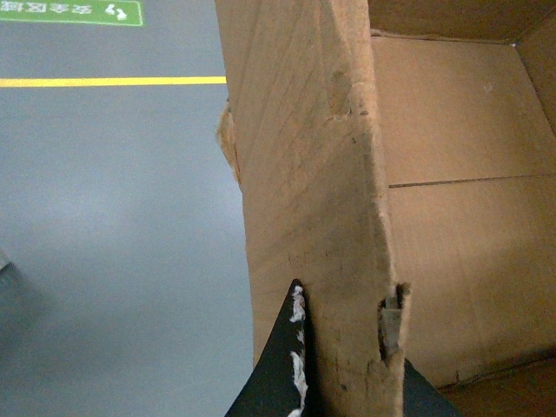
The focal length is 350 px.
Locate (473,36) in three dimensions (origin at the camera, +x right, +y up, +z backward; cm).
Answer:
(18.7, 18.3, -34.8)

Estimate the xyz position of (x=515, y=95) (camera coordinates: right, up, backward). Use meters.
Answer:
(0.230, 0.122, -0.348)

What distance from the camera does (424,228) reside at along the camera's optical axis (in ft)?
0.931

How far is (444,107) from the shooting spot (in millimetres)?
322

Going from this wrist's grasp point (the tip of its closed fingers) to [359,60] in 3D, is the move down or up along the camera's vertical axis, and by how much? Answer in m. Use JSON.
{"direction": "up", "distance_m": 0.053}

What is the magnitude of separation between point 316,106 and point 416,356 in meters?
0.236

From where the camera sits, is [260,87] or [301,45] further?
[260,87]

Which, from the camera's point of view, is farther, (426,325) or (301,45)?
(426,325)

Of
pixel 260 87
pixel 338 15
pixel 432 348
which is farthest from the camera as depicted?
pixel 432 348

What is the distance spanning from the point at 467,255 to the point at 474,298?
1.36 inches

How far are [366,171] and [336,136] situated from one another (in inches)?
0.51

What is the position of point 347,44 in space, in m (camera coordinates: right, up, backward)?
(0.012, 0.034, -0.067)

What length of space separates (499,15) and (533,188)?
16.6 centimetres

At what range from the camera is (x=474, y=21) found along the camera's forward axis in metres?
0.328

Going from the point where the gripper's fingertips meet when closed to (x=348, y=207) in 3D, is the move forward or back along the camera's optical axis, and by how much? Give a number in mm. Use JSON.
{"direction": "back", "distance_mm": 33}

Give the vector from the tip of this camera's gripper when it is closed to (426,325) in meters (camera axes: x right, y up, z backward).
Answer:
(0.097, -0.060, -0.164)

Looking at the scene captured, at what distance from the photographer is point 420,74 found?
0.325 metres

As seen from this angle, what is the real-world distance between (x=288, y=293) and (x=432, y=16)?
1.082ft

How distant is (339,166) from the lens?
70 mm

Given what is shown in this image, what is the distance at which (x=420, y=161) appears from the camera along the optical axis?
11.79 inches

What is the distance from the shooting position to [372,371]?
0.061 m

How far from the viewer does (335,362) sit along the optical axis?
0.236ft

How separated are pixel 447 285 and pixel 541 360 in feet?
0.345

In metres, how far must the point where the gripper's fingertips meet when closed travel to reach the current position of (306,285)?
0.010

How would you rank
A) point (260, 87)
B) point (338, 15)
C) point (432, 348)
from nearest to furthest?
point (338, 15) → point (260, 87) → point (432, 348)

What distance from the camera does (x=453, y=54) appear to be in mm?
343

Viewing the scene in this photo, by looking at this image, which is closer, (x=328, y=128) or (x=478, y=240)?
(x=328, y=128)
